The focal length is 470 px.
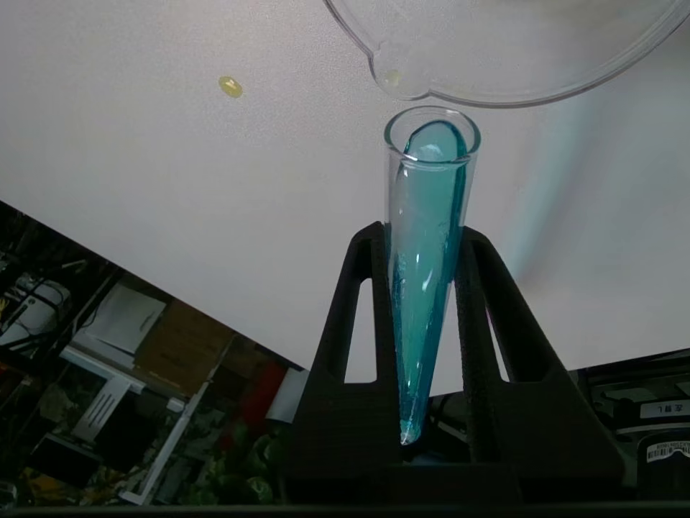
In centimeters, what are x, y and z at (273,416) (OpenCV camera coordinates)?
(-35.7, 80.0, 238.9)

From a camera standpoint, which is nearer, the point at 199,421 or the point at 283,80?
the point at 283,80

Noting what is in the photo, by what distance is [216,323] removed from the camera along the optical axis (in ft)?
8.033

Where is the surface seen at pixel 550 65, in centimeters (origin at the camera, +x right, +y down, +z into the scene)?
(5.2, -4.9, 11.3)

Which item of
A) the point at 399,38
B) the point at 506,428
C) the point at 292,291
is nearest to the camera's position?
the point at 506,428

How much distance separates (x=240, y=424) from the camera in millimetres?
2417

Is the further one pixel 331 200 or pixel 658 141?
pixel 331 200

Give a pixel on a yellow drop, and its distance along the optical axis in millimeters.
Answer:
(230, 87), 210 millimeters

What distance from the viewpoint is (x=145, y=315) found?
98.95 inches

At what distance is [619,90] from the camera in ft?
0.469

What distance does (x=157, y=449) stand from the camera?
101.15 inches

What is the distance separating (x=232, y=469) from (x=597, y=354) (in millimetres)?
2209

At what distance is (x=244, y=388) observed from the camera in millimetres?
3029

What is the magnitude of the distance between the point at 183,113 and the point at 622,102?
195mm

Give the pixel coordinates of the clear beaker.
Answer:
[509, 50]

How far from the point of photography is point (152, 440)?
2593 millimetres

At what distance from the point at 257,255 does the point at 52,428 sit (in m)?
2.665

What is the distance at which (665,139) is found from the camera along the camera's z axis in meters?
0.149
